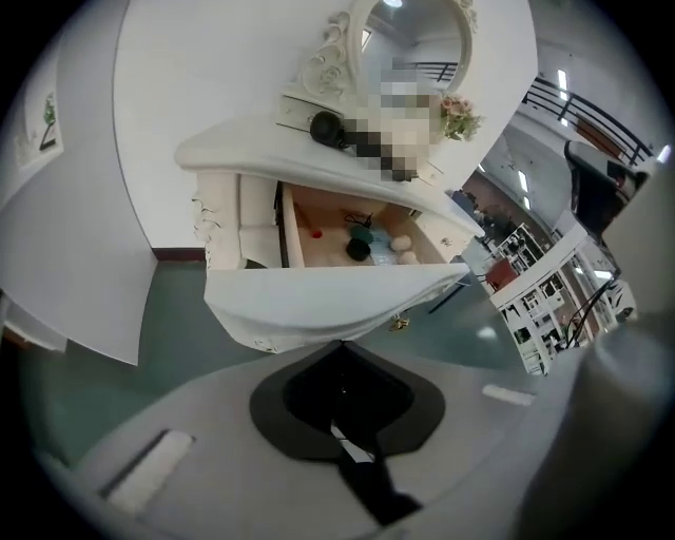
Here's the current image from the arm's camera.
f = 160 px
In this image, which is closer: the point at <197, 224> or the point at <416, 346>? The closer one is the point at <197, 224>.
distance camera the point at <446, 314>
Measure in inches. 51.3 inches.
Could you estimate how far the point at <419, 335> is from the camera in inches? I'd say 41.4 inches.
